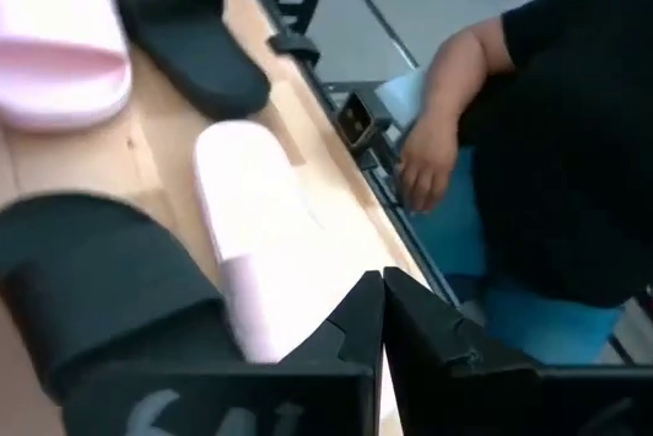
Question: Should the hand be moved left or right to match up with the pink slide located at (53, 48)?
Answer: left

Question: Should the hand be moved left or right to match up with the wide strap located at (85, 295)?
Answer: left

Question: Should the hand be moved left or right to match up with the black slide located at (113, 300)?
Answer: left

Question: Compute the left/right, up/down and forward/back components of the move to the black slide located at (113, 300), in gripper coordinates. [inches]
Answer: left by 5.2 inches; down by 2.1 inches; forward by 3.1 inches

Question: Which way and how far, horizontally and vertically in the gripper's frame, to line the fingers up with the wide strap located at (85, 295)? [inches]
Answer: left by 5.7 inches; down by 1.9 inches

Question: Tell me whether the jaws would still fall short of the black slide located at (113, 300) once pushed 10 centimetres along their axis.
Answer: no

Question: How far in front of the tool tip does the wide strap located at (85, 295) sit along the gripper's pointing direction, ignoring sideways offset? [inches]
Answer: 3.0 inches

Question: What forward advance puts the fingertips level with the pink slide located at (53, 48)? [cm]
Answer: 22.0 centimetres

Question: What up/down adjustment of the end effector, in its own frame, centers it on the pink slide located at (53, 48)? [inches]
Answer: up by 2.9 inches

